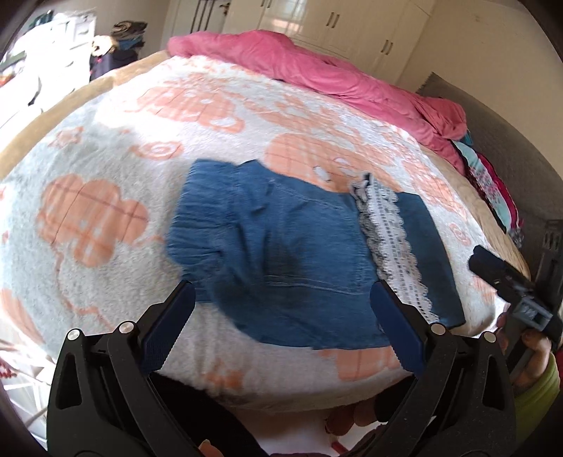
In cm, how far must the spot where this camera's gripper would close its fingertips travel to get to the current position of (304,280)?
2.9

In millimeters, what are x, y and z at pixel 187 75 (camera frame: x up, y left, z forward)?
(409, 259, 453)

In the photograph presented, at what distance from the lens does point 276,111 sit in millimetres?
424

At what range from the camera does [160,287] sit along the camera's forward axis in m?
0.137

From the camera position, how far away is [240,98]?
41.5 centimetres

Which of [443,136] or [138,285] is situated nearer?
[138,285]

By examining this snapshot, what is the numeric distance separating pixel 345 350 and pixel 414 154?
697mm

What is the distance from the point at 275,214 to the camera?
0.177 metres

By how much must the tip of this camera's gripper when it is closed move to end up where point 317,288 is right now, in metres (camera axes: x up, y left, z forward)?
(-0.013, -0.027, 0.025)

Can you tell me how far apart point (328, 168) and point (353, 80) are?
2.265ft

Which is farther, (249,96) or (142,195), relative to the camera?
(249,96)

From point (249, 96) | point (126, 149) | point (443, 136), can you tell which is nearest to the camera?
point (126, 149)

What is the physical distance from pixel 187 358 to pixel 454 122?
59.84 inches

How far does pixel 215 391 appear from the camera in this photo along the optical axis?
0.383 ft

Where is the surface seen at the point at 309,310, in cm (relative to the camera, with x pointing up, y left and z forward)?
(-6.0, -1.9, 14.1)

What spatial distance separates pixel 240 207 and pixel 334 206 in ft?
0.397

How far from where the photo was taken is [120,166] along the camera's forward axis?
189 millimetres

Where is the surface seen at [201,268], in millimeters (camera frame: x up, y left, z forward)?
(-28, 49, 126)

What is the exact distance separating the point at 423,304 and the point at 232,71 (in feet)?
2.388

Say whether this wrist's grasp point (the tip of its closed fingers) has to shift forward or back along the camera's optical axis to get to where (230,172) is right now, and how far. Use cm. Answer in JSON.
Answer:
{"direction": "forward", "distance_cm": 2.5}

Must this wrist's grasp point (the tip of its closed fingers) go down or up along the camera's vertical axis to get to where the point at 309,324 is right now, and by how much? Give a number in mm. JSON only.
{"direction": "down", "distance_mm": 34}

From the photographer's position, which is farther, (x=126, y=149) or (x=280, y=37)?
(x=280, y=37)

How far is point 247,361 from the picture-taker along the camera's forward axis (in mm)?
135

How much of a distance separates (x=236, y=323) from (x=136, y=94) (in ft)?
1.499

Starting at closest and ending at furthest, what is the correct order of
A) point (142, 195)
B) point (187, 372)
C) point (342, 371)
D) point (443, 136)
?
1. point (187, 372)
2. point (342, 371)
3. point (142, 195)
4. point (443, 136)

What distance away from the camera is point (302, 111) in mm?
476

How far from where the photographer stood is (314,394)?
0.141 m
